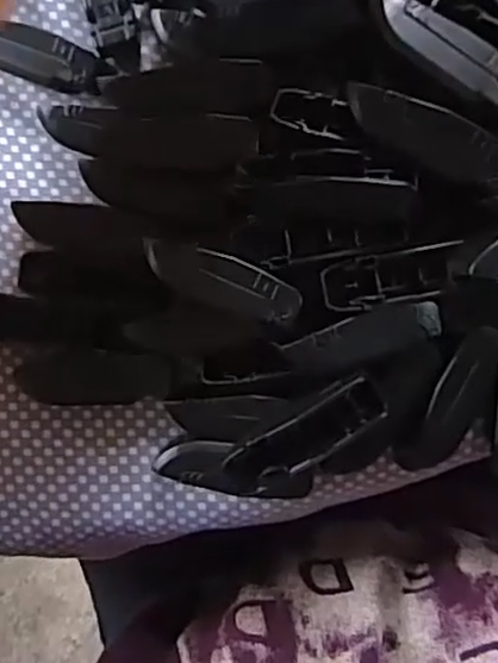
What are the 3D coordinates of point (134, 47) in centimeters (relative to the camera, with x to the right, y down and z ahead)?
(-4.3, -10.6, 26.4)

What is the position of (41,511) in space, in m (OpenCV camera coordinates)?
(-0.078, 0.066, 0.277)

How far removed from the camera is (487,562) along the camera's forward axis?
1.053 feet

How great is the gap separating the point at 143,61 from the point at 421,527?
245 mm

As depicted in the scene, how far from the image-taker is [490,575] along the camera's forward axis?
1.012ft

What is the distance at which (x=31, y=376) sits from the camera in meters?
0.271

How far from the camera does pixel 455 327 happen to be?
249mm

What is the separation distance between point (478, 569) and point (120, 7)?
0.858 ft

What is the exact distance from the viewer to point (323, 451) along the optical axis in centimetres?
23.8

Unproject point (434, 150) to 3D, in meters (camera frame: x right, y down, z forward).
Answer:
(0.055, -0.055, 0.220)

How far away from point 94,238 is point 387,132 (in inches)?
4.12

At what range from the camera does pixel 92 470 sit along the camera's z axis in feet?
0.903

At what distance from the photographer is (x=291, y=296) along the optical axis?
23.5 cm

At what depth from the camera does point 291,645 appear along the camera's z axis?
28.8cm

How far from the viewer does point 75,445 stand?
0.900ft

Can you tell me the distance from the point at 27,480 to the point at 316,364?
11.7 cm
